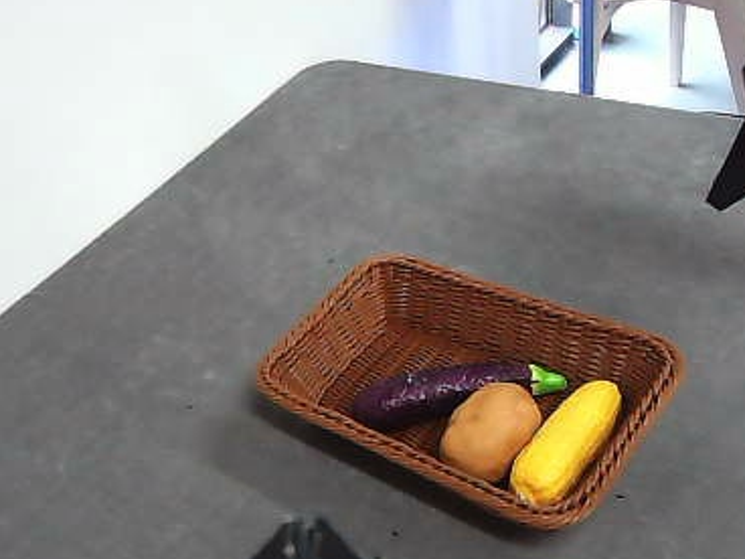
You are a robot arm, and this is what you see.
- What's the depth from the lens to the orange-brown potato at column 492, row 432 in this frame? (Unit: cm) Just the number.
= 66.0
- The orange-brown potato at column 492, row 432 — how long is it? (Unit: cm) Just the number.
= 7.9
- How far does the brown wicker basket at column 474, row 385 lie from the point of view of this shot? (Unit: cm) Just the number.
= 70.8
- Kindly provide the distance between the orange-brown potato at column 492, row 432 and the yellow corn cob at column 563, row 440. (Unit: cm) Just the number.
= 4.9
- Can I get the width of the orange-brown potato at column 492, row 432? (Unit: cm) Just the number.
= 5.4
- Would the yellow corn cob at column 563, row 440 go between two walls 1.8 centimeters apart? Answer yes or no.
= No.
